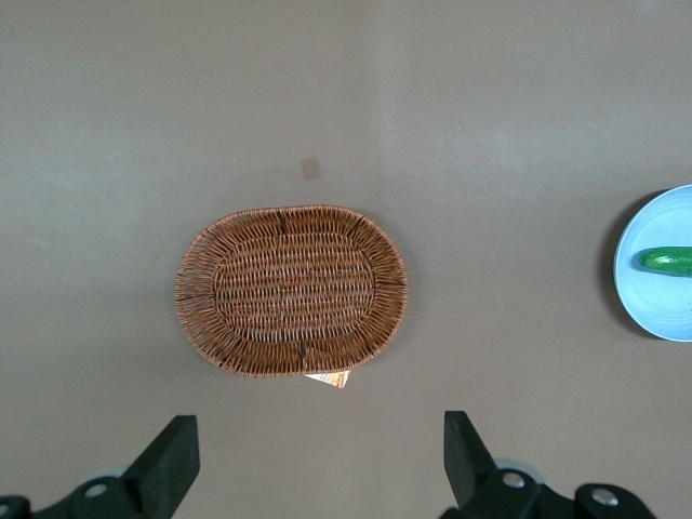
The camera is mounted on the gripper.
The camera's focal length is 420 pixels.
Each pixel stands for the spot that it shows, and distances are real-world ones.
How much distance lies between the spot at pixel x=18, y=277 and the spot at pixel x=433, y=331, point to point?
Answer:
58 centimeters
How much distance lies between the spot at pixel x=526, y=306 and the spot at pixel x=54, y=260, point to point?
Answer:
66 centimeters
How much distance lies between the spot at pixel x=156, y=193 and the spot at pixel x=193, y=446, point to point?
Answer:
50 centimeters
